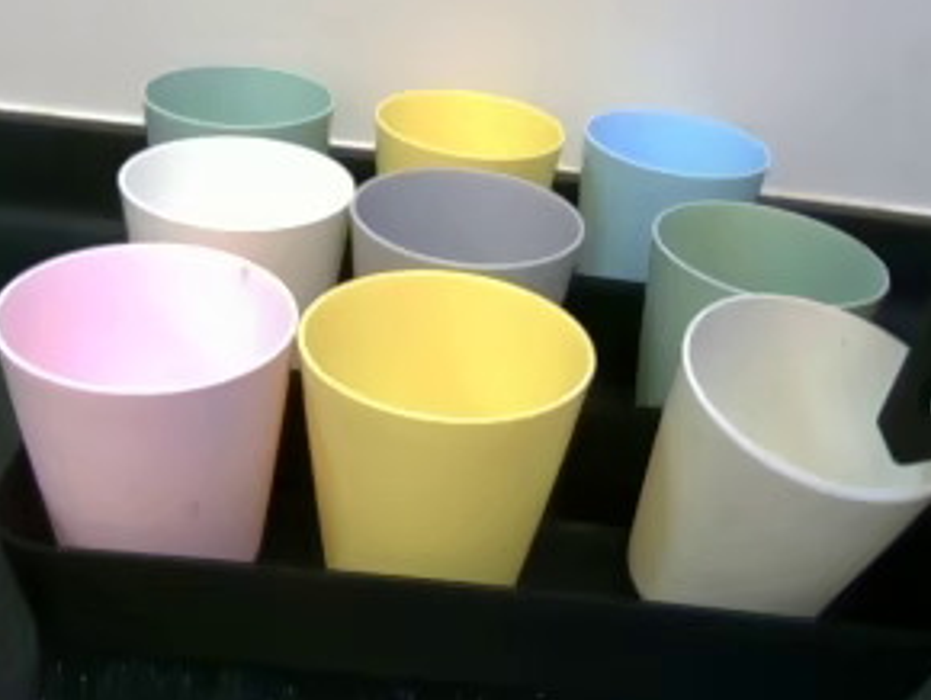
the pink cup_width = 6cm
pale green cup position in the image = (762,252)
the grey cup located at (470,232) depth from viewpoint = 36cm
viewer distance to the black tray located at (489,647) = 27cm
